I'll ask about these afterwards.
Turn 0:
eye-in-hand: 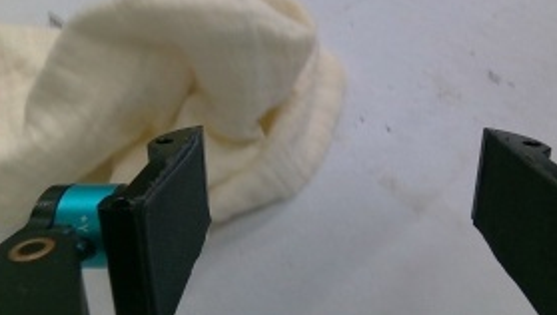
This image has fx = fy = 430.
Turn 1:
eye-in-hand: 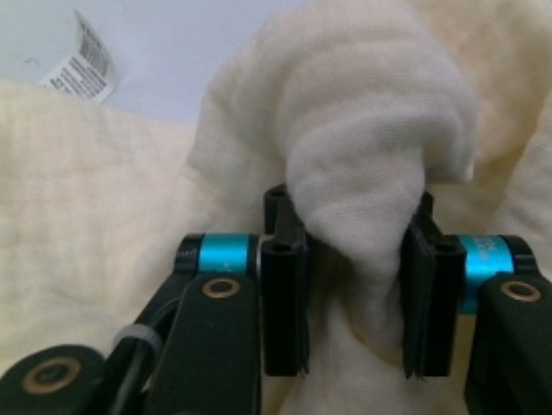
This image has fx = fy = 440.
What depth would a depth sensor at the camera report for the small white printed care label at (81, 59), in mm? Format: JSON {"value_mm": 166}
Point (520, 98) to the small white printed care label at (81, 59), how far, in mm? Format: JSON {"value_mm": 149}
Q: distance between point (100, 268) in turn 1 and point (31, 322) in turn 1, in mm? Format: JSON {"value_mm": 19}
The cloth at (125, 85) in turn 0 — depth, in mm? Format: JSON {"value_mm": 161}
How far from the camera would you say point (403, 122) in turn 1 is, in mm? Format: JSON {"value_mm": 83}
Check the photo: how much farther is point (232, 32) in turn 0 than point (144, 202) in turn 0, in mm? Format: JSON {"value_mm": 73}
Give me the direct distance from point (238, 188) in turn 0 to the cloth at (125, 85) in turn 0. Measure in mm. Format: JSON {"value_mm": 60}
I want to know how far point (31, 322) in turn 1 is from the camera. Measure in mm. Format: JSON {"value_mm": 107}
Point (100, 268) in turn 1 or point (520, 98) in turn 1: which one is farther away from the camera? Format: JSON {"value": "point (100, 268) in turn 1"}
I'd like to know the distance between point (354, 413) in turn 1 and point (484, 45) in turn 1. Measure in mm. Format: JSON {"value_mm": 87}
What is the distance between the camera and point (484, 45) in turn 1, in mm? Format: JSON {"value_mm": 100}
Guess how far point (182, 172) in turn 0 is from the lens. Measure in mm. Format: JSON {"value_mm": 89}
